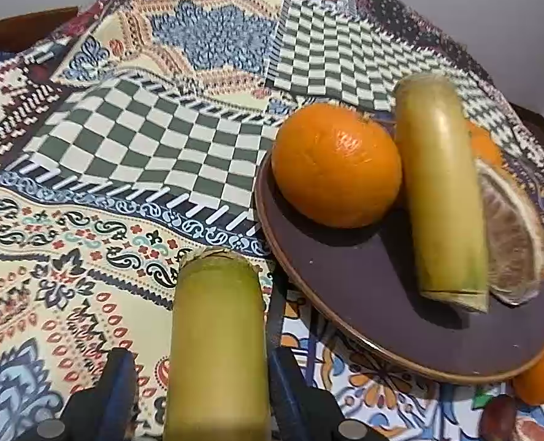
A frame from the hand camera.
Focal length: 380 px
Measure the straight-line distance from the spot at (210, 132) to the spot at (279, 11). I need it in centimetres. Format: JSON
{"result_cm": 23.1}
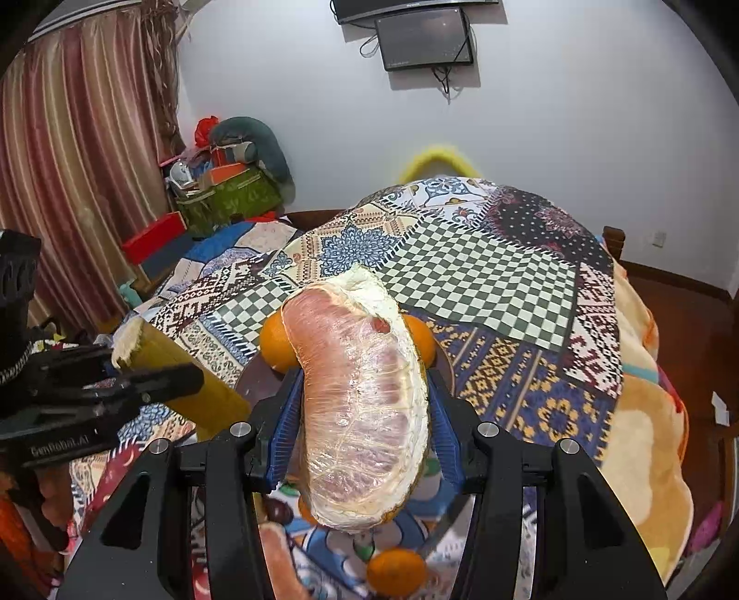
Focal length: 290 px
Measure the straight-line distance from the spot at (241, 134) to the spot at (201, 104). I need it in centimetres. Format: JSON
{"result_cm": 64.7}
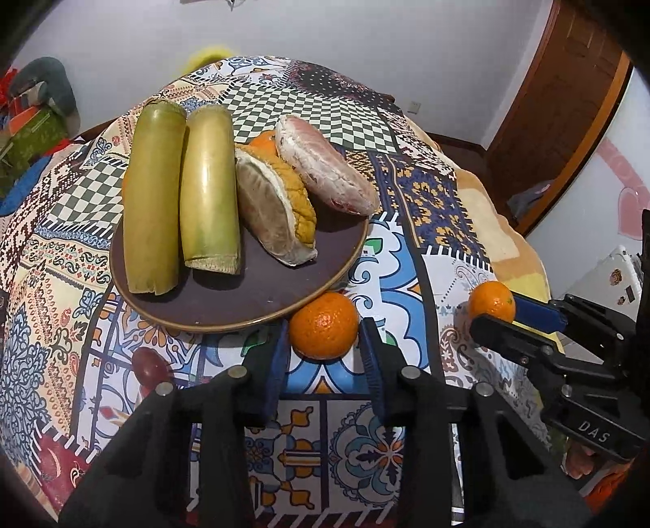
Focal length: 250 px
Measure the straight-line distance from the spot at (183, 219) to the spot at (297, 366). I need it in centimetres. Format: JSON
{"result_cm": 10.2}
